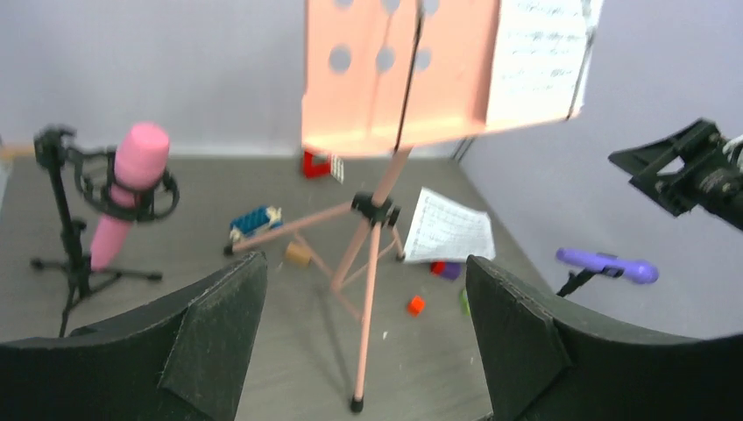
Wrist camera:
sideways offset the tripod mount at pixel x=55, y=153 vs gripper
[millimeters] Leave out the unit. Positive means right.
-324

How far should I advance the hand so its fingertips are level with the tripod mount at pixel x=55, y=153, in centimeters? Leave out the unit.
21.3

